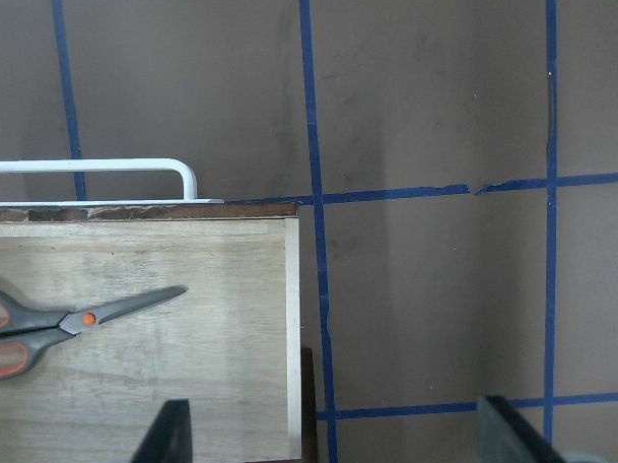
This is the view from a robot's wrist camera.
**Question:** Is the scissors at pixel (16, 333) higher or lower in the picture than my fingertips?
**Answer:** higher

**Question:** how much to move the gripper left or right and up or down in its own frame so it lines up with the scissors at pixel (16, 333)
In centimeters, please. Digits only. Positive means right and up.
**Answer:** -23.8, -4.1

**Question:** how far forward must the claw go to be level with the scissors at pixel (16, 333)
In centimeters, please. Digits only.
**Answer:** 21.6

